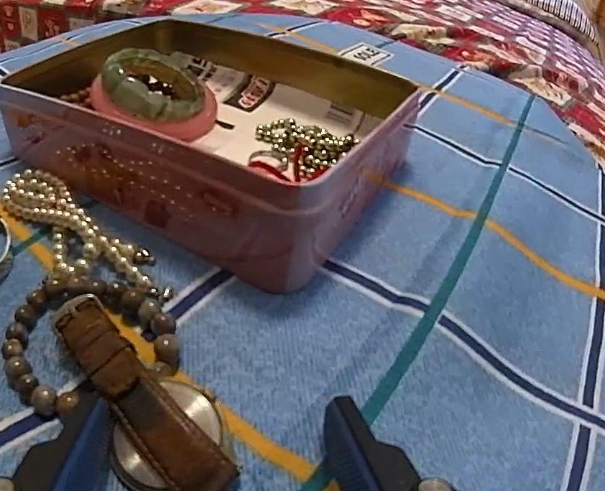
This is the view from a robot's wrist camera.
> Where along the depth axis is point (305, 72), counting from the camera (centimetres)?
27.2 centimetres from the camera.
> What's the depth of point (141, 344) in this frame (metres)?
Estimated at 0.139 metres.
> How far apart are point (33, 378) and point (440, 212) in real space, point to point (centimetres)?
Close to 19.8 centimetres.
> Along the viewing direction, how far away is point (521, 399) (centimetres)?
I'd estimate 14.1 centimetres.
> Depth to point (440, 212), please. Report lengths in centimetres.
Somewhere near 22.1 centimetres.
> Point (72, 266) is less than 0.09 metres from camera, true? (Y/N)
N.
